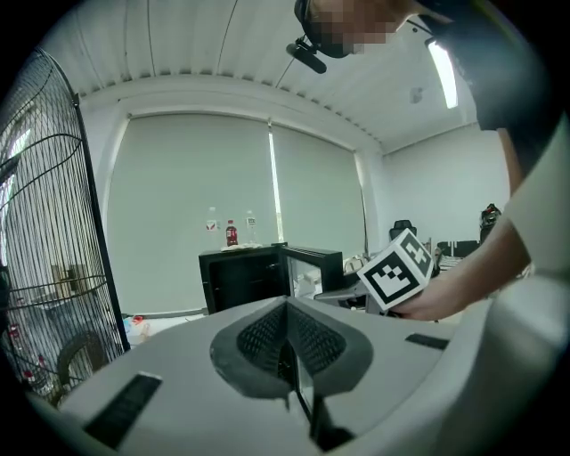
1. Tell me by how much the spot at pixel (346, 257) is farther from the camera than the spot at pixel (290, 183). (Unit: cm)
around 36 centimeters
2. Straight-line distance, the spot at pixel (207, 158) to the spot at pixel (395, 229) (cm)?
around 323 centimeters
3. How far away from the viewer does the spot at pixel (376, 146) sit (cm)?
around 231 centimeters
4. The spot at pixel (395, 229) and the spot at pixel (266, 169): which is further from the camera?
the spot at pixel (395, 229)
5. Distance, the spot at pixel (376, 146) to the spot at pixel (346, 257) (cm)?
around 255 centimeters
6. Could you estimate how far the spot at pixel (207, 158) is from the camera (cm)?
around 116 centimeters
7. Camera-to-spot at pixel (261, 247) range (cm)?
around 63 centimeters
